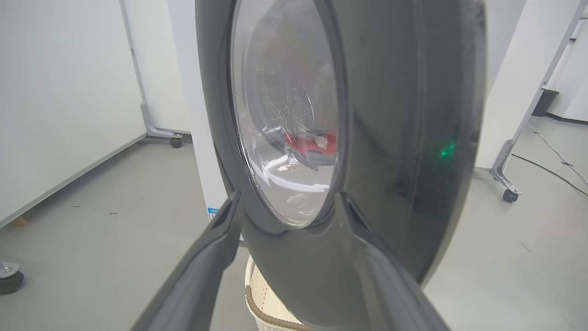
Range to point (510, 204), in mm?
959 mm
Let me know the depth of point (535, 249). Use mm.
732 mm
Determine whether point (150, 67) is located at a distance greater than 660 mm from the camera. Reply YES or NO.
YES
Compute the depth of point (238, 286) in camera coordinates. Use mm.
578 mm
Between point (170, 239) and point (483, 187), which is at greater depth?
point (483, 187)
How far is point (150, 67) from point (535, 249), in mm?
1770 mm
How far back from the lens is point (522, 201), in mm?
983 mm
